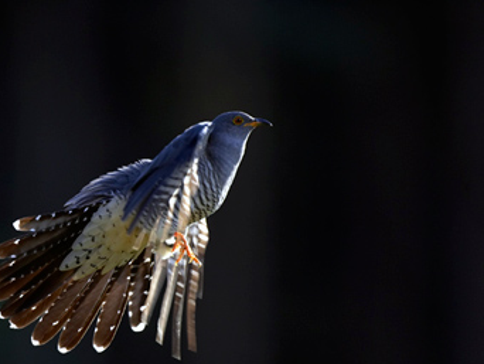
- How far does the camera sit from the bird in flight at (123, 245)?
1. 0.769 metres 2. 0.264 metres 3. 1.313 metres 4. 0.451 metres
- 3
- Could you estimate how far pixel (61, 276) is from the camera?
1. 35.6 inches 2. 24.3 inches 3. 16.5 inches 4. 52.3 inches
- 4
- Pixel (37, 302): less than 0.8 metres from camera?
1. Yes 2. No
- 2
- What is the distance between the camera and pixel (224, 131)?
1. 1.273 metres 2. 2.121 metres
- 1
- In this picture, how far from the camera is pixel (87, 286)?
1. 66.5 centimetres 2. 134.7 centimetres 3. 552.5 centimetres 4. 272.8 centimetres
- 2
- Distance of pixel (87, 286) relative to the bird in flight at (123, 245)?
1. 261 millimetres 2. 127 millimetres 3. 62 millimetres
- 3
